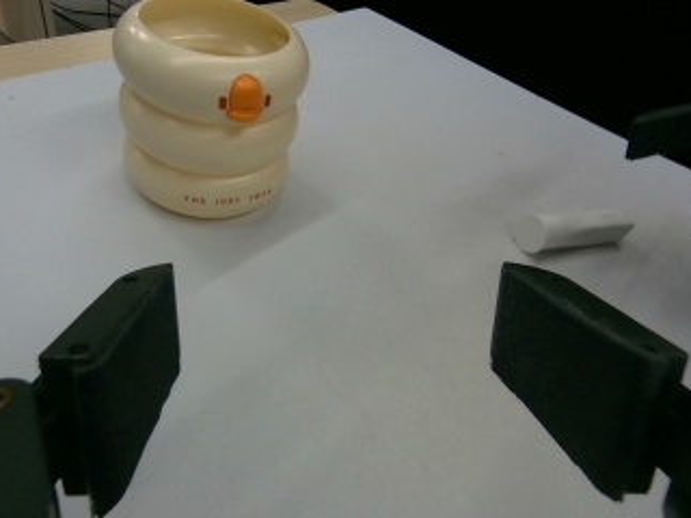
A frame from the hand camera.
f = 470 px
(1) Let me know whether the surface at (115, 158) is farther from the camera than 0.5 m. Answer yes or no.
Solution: no
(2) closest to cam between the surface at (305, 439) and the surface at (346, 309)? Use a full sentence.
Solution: Comparing the surface at (305, 439) and the surface at (346, 309), the smaller distance from the camera belongs to the surface at (305, 439).
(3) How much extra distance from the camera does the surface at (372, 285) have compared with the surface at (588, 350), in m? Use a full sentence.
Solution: Relative to the camera, the surface at (372, 285) is deeper than the surface at (588, 350) by 0.199 m.
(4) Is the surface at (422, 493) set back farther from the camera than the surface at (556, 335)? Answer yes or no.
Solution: yes
